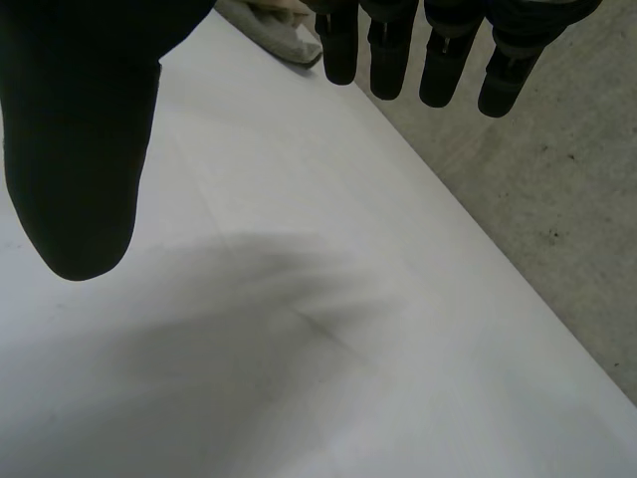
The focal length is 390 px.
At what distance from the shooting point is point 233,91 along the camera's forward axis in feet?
1.276

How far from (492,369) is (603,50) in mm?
513

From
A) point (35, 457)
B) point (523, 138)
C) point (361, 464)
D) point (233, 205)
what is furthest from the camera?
point (523, 138)

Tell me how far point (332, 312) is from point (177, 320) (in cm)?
10.4

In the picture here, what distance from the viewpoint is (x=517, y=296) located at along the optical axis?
1.703 ft

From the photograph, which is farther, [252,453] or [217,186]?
[217,186]

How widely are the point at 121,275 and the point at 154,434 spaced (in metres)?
0.070

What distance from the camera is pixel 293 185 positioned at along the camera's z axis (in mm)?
331

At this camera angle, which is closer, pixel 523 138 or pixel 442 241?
pixel 442 241

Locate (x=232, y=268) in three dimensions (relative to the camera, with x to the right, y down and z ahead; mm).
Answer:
(-46, 18, 220)

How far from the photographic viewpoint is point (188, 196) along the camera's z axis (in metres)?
0.238

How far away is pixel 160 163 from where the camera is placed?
24.3 cm

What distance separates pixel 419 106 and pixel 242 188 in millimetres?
563

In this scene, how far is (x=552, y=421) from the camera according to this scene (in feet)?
1.097

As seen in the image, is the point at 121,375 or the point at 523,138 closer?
the point at 121,375

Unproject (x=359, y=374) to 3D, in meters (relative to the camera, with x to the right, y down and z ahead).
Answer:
(0.026, 0.080, 0.226)

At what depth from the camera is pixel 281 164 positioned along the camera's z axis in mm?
343

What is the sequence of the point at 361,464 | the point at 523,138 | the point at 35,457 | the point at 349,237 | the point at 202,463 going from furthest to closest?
the point at 523,138 > the point at 349,237 > the point at 361,464 > the point at 202,463 > the point at 35,457

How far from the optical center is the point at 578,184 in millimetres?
573

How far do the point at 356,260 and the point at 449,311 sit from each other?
0.354 feet

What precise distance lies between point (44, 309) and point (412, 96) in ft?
2.397

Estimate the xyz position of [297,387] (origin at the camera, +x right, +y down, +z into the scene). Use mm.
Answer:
(-9, 75, 193)

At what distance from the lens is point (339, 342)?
23.5 centimetres
